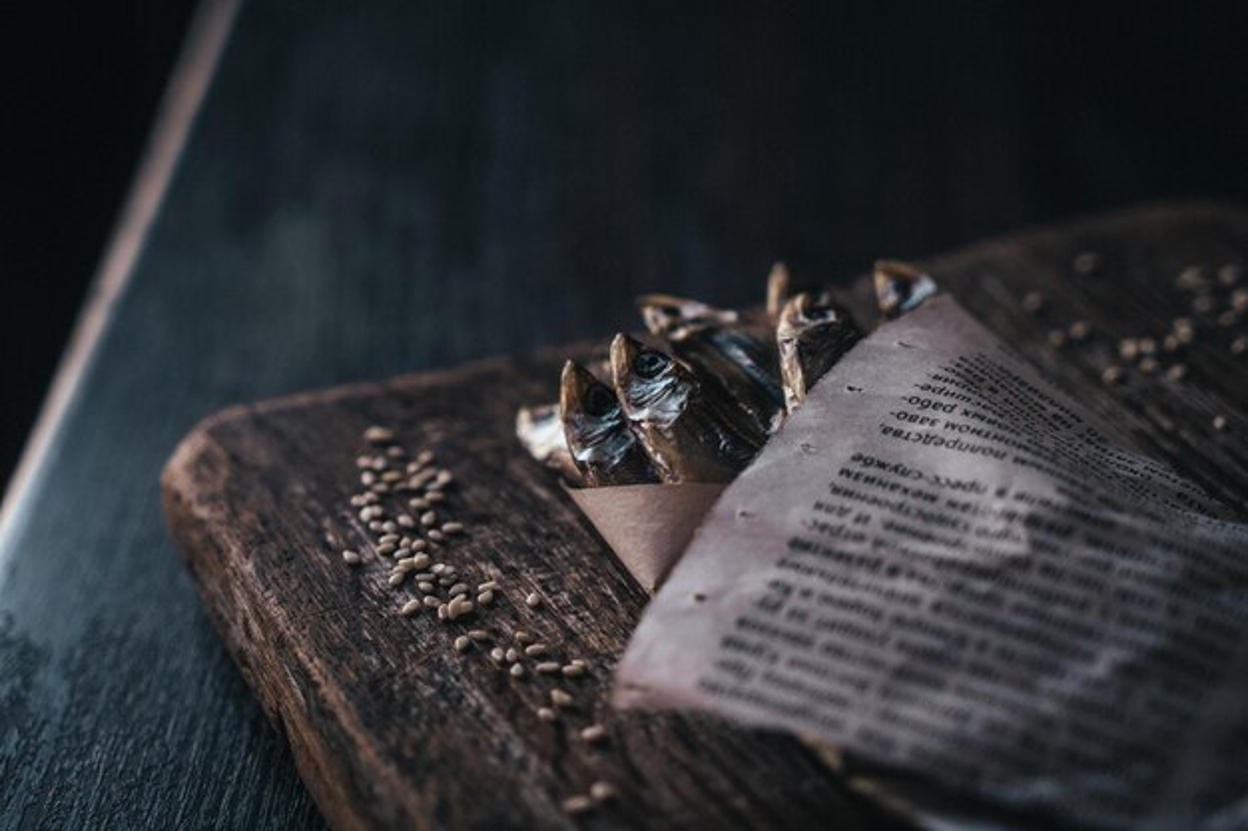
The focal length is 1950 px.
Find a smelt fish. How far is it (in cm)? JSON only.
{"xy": [678, 417], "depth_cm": 33.6}
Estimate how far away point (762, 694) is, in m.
0.291
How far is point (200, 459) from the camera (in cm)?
38.3
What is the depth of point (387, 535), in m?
0.359
